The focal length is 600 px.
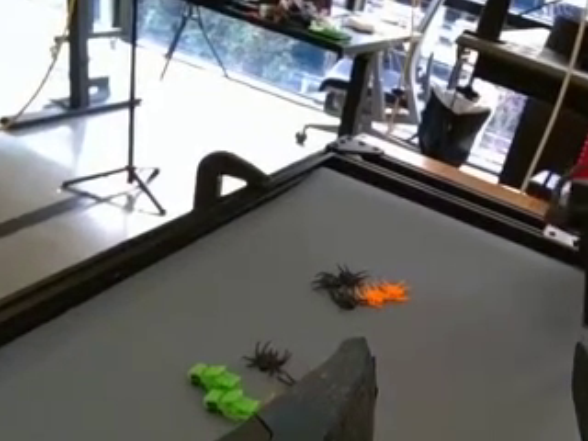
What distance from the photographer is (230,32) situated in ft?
11.889

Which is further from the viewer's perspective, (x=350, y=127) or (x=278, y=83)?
(x=278, y=83)

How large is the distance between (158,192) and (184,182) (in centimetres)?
13.3

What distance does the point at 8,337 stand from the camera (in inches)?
15.99

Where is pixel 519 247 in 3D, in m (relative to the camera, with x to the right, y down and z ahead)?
(0.261, 0.030, 0.660)

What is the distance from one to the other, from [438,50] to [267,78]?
1.011m

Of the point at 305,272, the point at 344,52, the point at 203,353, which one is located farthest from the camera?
the point at 344,52

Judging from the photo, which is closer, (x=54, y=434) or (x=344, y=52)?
(x=54, y=434)

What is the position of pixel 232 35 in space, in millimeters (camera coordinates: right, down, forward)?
(-330, -1056, 3627)

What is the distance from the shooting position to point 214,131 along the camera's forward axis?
306.9 cm

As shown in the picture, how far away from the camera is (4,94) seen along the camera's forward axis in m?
3.073

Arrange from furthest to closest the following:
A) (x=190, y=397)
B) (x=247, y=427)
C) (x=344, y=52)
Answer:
(x=344, y=52) → (x=190, y=397) → (x=247, y=427)

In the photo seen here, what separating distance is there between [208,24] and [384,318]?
11.381ft

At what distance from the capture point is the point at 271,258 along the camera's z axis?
552 mm

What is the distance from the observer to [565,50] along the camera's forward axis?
1.085 m

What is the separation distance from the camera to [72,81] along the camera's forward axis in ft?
9.767

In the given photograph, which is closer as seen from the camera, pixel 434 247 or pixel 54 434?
pixel 54 434

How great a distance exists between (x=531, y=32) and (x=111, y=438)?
1.176 meters

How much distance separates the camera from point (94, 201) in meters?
2.353

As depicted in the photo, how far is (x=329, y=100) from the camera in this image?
3.321 metres

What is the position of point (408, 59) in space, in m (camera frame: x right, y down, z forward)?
(0.532, -0.736, 2.738)

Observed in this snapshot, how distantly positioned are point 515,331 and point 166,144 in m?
2.491

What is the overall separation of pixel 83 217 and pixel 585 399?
90.21 inches
